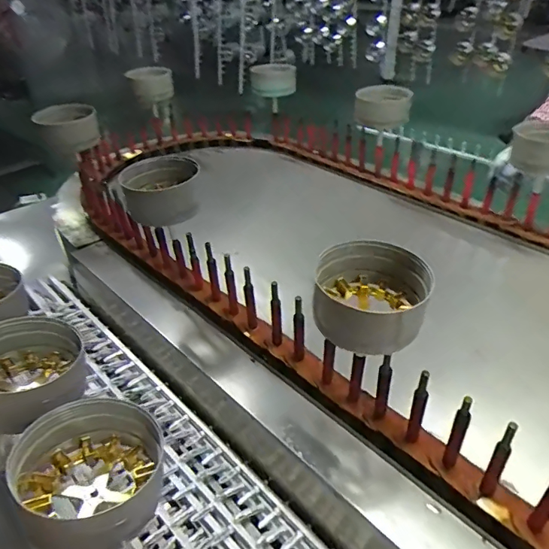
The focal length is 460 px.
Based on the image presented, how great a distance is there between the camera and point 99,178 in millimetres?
1263

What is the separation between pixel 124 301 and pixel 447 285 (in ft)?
2.63

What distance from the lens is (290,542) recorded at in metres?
0.65

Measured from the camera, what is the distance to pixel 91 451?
19.98 inches

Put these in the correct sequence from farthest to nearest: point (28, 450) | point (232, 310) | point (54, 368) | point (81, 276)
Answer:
point (81, 276)
point (232, 310)
point (54, 368)
point (28, 450)

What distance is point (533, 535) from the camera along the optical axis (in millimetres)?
520

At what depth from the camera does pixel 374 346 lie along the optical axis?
1.777ft

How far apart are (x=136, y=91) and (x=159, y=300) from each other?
34.47 inches

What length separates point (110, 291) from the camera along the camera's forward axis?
3.484 feet

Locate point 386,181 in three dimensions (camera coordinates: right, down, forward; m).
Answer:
(0.315, -0.260, 1.287)

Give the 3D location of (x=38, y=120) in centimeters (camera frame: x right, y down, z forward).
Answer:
(-51.8, -33.8, 101.1)

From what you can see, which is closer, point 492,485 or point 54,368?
point 492,485

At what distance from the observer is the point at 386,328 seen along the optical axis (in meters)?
0.54

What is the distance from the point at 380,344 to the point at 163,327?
564 mm

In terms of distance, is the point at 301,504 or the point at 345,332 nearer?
the point at 345,332

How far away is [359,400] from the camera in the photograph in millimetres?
676

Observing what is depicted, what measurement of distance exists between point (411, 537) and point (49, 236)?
4.592 ft

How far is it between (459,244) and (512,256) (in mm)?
125

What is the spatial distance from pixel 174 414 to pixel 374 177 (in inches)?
32.92

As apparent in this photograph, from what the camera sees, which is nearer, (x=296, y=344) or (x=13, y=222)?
(x=296, y=344)

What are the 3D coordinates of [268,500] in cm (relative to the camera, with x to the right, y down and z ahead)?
(-1.0, 34.2, 69.6)

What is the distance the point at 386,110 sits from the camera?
3.896 ft

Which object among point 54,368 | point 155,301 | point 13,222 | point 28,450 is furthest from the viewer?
point 13,222
